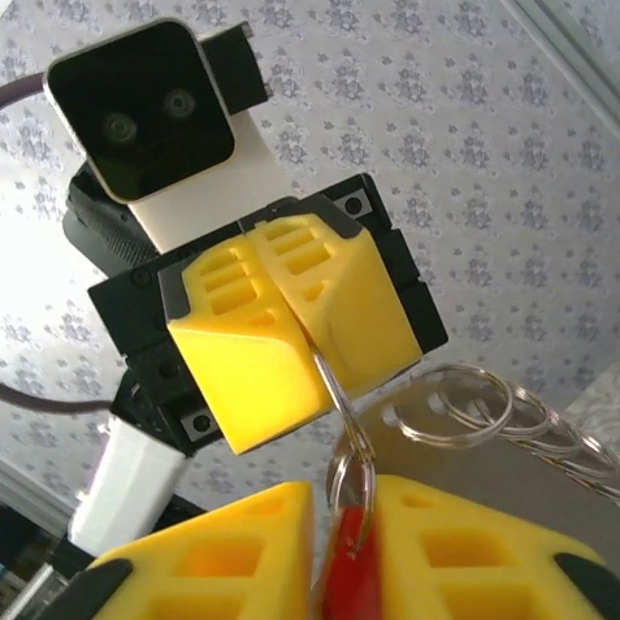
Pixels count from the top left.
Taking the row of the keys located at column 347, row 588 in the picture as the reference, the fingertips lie above it.
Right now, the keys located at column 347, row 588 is 1.9 centimeters from the gripper tips.
